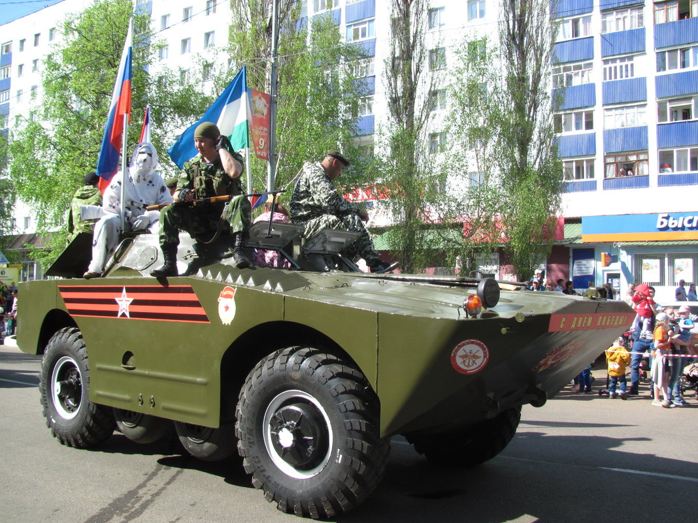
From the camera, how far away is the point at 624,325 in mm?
4566

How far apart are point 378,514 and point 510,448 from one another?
2.39 meters

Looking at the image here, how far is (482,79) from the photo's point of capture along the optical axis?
22.0 meters

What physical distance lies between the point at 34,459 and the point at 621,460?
15.5 feet

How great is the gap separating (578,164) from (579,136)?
123 cm

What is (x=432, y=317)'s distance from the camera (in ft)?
10.8

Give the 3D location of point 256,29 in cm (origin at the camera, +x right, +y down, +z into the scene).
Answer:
(-303, -762, 2197)

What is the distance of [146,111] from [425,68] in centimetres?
1827

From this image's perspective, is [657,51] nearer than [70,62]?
No

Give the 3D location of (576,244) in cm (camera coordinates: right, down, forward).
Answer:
(944, -71, 2788)

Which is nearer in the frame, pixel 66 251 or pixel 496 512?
pixel 496 512

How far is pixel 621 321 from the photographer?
4469 millimetres

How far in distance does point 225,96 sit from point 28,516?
8.13m

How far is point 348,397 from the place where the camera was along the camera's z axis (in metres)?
3.61

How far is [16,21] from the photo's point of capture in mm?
48781

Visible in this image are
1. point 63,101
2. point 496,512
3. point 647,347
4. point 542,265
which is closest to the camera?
point 496,512

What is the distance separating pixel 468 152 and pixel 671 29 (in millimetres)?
11856

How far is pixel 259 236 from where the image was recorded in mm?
5117

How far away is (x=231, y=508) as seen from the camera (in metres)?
4.05

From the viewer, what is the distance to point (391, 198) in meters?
22.3

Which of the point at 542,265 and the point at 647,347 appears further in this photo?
the point at 542,265

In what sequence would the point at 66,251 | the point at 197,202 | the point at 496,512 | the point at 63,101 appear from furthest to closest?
the point at 63,101, the point at 66,251, the point at 197,202, the point at 496,512

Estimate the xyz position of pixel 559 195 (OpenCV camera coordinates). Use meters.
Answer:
(7.74, -2.42, 24.62)
